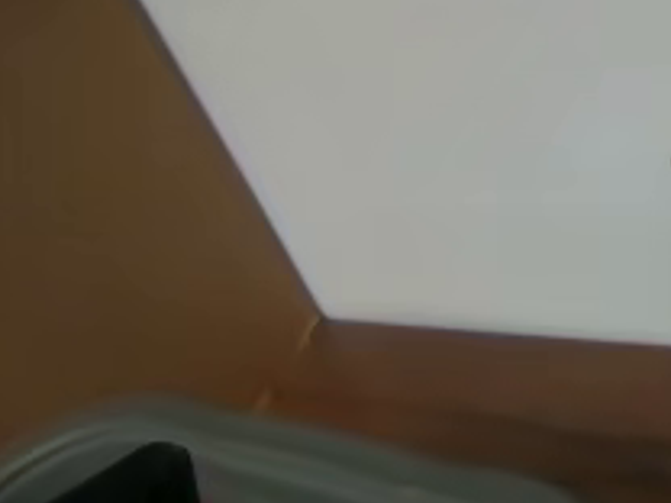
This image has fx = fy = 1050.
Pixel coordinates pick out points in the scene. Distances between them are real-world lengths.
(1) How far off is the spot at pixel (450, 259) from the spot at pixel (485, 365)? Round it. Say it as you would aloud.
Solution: Nine centimetres.
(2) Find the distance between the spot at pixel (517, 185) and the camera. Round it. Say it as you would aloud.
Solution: Seventy centimetres.
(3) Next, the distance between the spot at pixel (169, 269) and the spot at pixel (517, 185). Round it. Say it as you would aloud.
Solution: Twenty-five centimetres.
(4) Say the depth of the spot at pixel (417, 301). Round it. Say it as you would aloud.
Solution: Eighty-five centimetres.
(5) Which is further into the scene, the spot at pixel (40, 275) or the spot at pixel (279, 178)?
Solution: The spot at pixel (279, 178).
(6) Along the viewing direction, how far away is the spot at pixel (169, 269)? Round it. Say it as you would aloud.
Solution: Seventy-eight centimetres.
